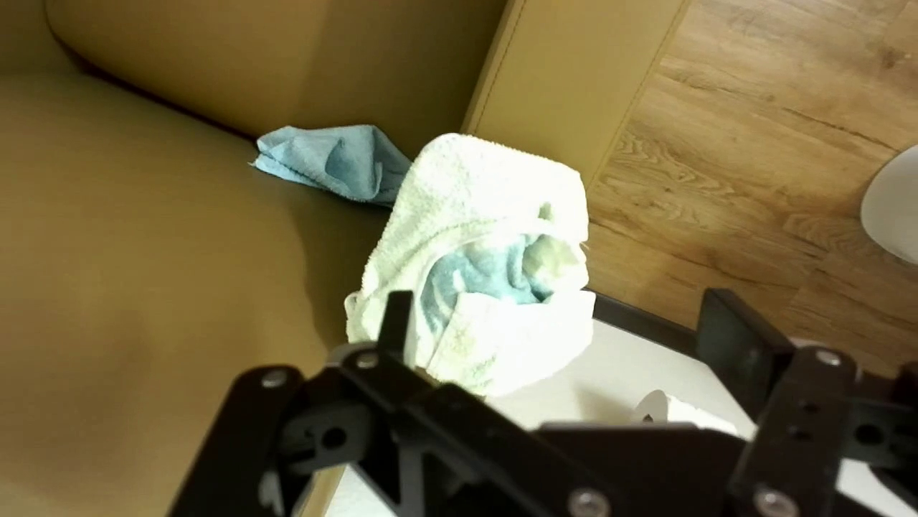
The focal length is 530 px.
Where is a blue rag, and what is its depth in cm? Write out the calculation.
Location: (330, 162)
Endpoints: (322, 188), (342, 126)
Span in the image = √((342 − 322)² + (188 − 126)²) = 65 px
Physical span ≈ 7.9 cm
Depth = focal length × physical span ÷ span in the image = 530 × 7.9 ÷ 65 = 64.4 cm
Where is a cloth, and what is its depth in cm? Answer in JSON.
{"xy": [488, 172], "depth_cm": 32.7}
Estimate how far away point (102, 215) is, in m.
0.457
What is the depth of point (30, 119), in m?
0.553
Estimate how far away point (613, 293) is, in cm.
122.1
